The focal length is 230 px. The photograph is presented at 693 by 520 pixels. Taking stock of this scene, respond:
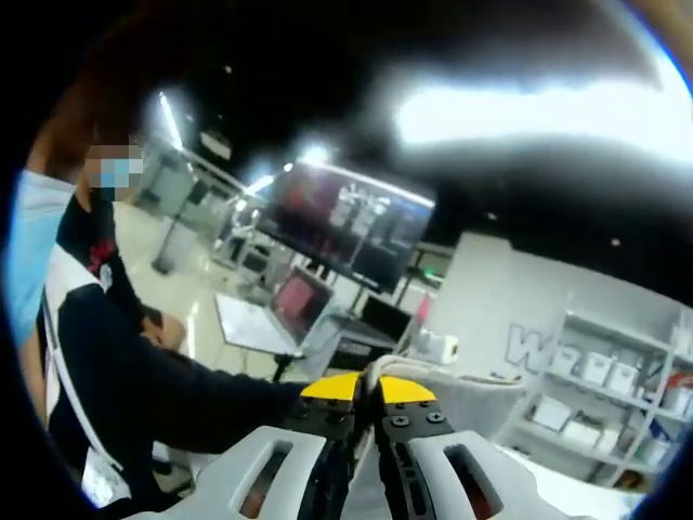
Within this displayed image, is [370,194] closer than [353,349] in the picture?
Yes

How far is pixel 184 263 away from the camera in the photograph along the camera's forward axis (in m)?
3.120

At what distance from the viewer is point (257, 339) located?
2.099 ft

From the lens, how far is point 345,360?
248.1cm

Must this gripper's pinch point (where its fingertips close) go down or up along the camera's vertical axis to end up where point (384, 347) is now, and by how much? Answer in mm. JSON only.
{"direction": "down", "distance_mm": 914}

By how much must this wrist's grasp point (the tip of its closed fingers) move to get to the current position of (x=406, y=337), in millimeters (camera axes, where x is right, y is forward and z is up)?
(566, 2759, -824)

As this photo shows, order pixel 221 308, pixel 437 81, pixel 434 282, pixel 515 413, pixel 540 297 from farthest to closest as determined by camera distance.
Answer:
pixel 434 282 → pixel 540 297 → pixel 515 413 → pixel 437 81 → pixel 221 308

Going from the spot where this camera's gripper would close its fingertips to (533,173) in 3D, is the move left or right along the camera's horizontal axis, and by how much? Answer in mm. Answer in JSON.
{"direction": "right", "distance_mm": 1659}

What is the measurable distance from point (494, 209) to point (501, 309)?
1242 mm

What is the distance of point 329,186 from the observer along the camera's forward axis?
2.649 feet

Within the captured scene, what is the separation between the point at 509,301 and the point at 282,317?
8.846 feet

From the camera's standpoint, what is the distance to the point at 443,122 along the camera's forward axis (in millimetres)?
1410

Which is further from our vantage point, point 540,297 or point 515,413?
point 540,297

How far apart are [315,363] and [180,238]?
118.32 inches

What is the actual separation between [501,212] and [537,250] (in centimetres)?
72.1

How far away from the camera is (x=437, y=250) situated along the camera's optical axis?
398.3cm

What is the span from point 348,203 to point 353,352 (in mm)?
2093

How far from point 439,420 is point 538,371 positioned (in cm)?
286.7

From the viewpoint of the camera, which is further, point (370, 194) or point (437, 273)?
point (437, 273)

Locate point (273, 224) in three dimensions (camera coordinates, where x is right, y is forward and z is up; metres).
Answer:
(-0.348, 0.843, 0.178)

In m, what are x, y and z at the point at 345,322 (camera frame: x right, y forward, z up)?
(-0.187, 2.583, -0.596)

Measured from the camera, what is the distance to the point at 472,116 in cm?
122.6

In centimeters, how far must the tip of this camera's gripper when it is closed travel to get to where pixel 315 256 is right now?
68.5

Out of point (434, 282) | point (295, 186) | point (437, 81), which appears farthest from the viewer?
point (434, 282)

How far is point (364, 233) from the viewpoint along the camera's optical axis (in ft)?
2.457

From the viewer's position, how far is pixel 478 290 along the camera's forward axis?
8.799 feet

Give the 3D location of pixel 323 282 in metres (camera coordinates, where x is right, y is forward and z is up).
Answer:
(-0.134, 0.784, -0.042)
